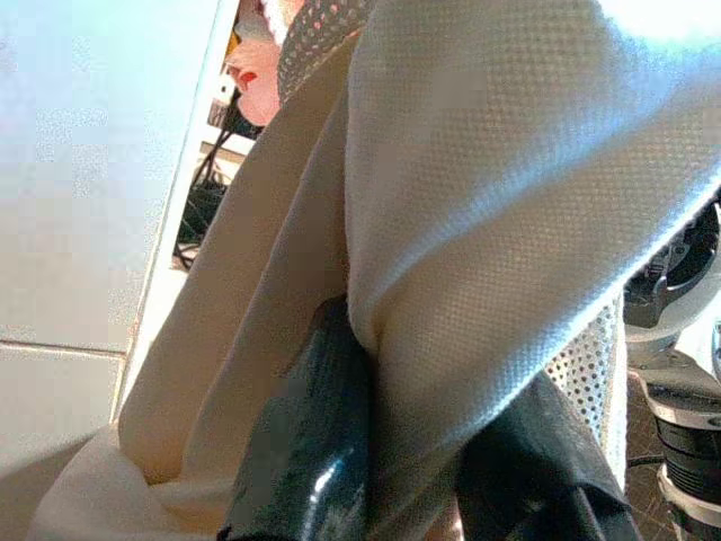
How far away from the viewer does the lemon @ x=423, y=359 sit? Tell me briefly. I don't see the lemon anywhere in the frame.
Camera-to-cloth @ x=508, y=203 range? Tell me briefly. Depth: 2.3 inches.
